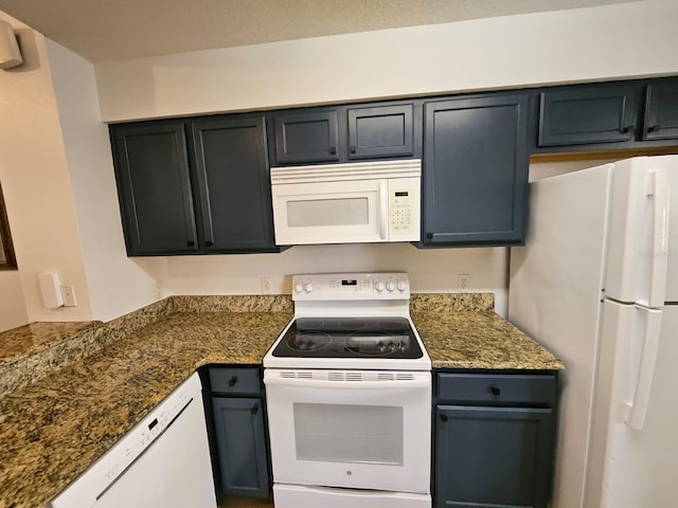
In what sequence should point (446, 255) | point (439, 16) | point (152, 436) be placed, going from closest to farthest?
1. point (152, 436)
2. point (439, 16)
3. point (446, 255)

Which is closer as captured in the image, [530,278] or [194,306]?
[530,278]

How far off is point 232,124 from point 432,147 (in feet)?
3.57

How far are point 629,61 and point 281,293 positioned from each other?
2.23 meters

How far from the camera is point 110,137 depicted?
5.34 feet

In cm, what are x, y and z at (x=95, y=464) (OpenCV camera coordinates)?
(-74, 64, 85)

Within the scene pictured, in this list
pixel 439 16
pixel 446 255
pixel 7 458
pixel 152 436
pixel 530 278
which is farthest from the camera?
pixel 446 255

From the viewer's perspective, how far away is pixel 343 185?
4.87 ft

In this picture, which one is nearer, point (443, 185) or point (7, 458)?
point (7, 458)

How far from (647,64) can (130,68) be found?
8.46ft

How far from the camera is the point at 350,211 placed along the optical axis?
151cm

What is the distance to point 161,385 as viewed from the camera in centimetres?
117

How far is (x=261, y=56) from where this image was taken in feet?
4.83

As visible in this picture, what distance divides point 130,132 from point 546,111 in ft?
7.33

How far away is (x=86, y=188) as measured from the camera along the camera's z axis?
4.85 ft

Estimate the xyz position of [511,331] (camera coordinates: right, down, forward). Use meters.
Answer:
(0.96, 0.43, 1.55)

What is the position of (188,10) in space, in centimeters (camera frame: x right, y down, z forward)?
(-66, -107, 123)

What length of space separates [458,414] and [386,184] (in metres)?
1.17

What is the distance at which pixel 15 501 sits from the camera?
0.70 metres

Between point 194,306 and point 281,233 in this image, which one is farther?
point 194,306

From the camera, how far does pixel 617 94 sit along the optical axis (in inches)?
52.2

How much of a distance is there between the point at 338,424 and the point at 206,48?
207 centimetres

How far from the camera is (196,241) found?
1666 millimetres
